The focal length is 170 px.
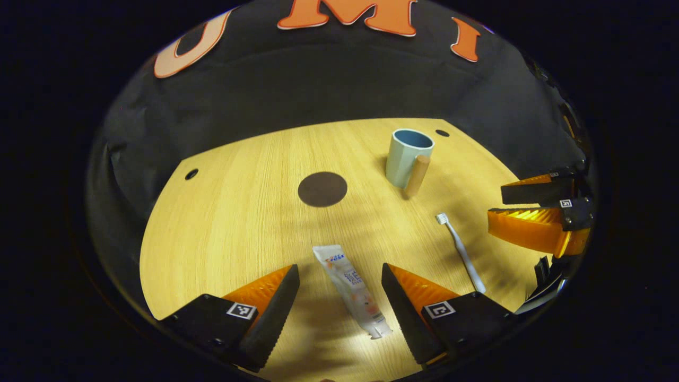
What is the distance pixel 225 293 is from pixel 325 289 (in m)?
0.150

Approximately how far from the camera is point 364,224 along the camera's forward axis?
9.64 inches

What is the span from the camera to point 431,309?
0.205 ft

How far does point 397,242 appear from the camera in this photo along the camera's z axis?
22.2 centimetres

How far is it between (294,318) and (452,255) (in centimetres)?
23.9

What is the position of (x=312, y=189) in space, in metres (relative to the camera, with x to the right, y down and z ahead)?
(-0.049, -0.012, 0.294)

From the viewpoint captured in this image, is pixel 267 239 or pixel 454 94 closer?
pixel 267 239

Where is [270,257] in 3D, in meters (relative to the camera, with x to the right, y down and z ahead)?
(-0.098, 0.099, 0.208)

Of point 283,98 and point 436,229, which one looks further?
point 283,98

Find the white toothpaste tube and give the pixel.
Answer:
(350,288)

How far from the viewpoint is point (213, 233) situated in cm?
23.0

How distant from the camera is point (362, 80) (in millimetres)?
363

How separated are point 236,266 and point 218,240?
0.220 ft

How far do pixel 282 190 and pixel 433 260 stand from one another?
0.918 feet

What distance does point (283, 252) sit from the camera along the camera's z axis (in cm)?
21.5

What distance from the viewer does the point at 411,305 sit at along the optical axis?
0.249 feet

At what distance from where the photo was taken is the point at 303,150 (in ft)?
1.243

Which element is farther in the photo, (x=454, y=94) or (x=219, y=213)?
(x=454, y=94)
